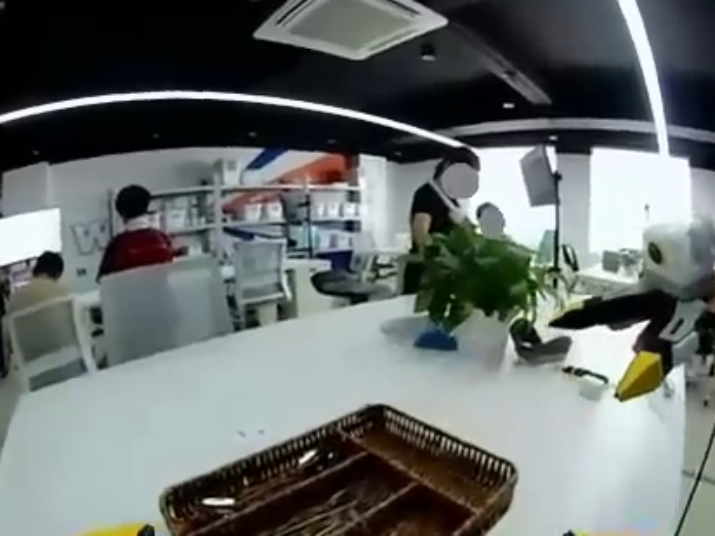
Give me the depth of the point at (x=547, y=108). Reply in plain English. From the lens, the point at (x=547, y=108) is about 399.7 centimetres away.
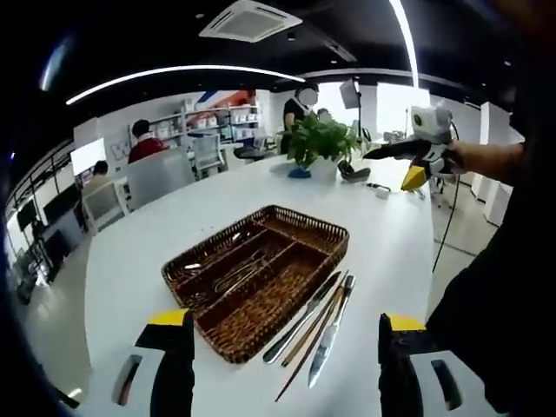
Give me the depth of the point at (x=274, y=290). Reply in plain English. From the lens, the point at (x=274, y=290) is about 32.2 centimetres away.
